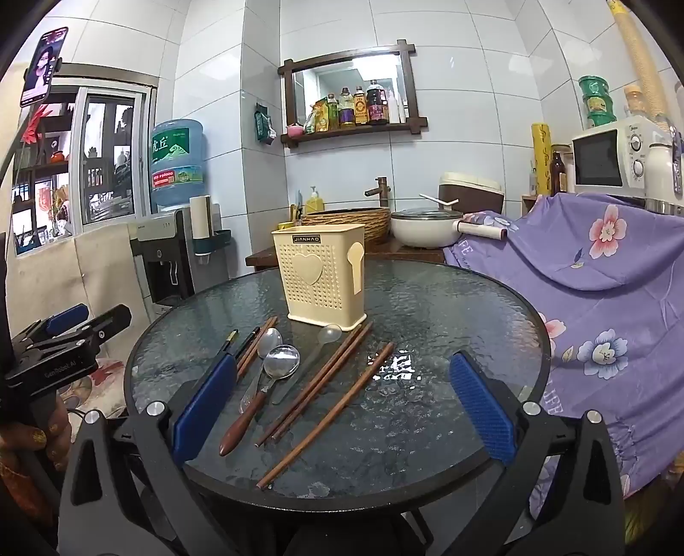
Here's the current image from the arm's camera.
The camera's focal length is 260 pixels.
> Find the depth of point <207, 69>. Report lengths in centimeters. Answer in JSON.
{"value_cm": 91.3}
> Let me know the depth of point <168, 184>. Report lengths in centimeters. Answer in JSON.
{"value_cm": 88.5}
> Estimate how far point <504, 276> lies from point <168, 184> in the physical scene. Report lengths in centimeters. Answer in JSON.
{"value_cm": 130.7}
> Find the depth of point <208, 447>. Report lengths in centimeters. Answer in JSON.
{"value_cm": 18.7}
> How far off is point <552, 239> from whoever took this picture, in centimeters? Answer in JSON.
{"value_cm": 68.6}
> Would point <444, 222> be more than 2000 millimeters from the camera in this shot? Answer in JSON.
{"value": false}
